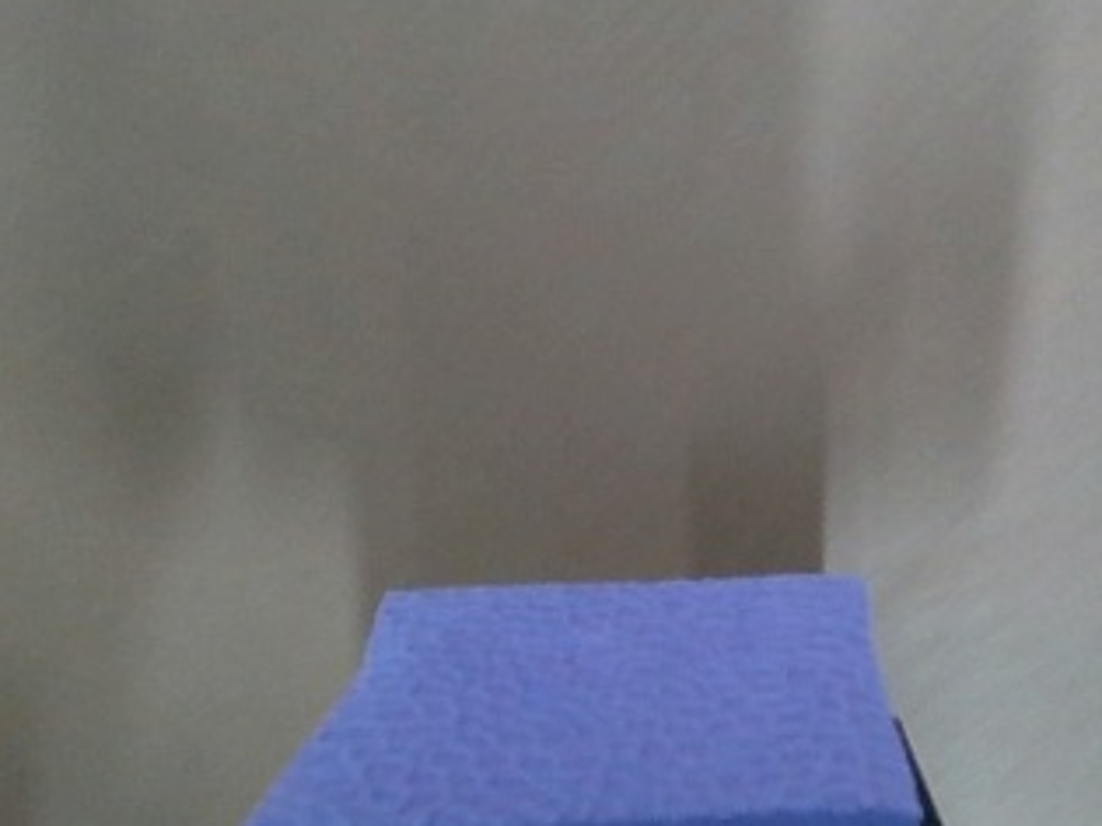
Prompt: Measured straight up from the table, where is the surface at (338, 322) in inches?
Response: 0.0 in

